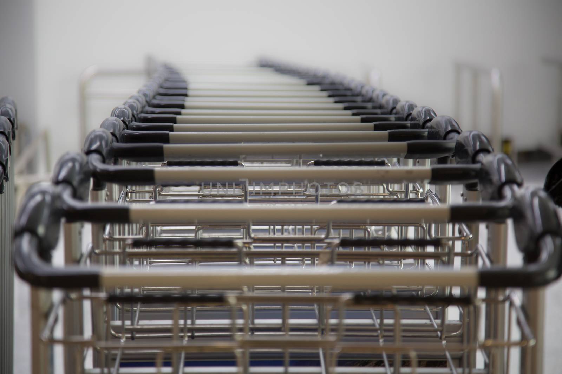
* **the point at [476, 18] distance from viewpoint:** 5.278 m
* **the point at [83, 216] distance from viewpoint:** 1.216 m
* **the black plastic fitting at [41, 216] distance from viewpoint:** 1.164 m
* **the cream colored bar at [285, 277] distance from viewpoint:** 1.121 m
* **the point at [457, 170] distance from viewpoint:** 1.333 m
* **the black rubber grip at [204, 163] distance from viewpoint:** 1.784 m
